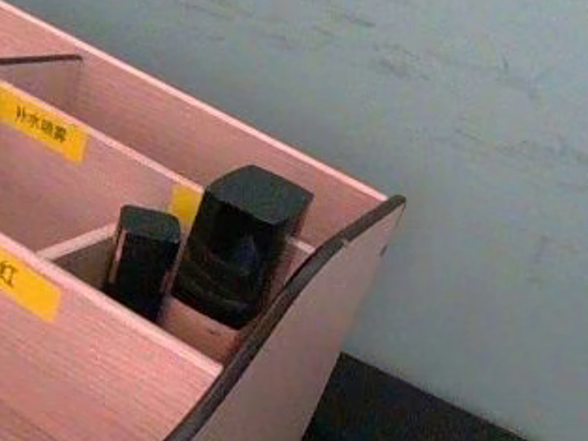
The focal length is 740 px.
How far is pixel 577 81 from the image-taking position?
360 millimetres

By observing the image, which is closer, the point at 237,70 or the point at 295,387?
the point at 295,387

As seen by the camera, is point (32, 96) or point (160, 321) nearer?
point (160, 321)

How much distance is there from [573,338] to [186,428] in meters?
0.274

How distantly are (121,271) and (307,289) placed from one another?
62mm

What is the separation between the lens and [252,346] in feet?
0.701

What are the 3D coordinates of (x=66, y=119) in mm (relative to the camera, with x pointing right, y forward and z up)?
(-88, 296, 39)

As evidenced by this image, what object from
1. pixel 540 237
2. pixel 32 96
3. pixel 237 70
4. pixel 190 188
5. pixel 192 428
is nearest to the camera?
pixel 192 428

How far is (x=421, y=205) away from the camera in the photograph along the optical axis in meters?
0.407

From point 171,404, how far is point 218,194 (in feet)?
0.216

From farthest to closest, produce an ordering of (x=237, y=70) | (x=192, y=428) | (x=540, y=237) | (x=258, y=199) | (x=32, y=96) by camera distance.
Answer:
(x=237, y=70) → (x=540, y=237) → (x=32, y=96) → (x=258, y=199) → (x=192, y=428)

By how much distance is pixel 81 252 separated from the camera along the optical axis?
10.44 inches

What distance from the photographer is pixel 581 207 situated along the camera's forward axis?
37.7 cm

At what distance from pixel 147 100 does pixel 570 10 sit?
204 millimetres

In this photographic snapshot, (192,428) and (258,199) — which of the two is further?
(258,199)

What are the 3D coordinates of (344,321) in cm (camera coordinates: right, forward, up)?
(2.1, 30.5, -4.2)

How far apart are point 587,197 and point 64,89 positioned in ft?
0.856

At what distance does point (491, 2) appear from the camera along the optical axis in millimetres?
363

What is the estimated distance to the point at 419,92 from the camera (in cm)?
38.8

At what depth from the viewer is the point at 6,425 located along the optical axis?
0.834ft

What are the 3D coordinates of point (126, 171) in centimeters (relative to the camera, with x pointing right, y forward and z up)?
(-6.3, 28.8, 1.8)

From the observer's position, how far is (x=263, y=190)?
24.1 cm

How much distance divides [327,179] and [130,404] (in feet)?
0.408
